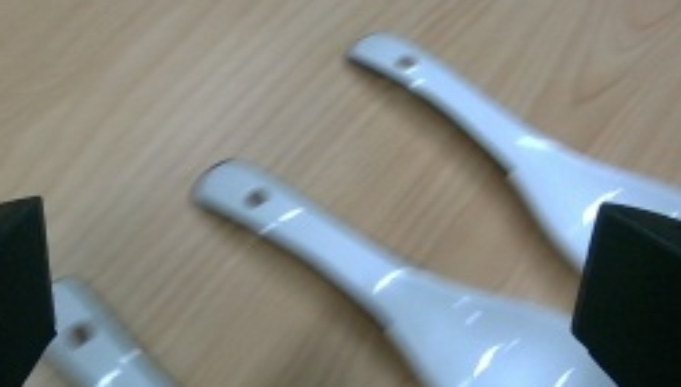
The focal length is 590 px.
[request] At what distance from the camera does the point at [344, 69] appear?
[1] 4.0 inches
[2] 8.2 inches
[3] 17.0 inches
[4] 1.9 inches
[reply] [2] 8.2 inches
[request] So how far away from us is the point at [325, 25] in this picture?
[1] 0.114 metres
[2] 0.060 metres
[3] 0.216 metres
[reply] [3] 0.216 metres
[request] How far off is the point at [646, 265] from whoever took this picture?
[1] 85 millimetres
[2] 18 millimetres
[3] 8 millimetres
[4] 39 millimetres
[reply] [1] 85 millimetres
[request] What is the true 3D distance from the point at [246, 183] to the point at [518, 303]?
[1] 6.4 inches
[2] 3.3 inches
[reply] [2] 3.3 inches
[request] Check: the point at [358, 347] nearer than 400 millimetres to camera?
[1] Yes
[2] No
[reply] [1] Yes
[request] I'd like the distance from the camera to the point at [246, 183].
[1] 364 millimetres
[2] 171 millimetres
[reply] [2] 171 millimetres
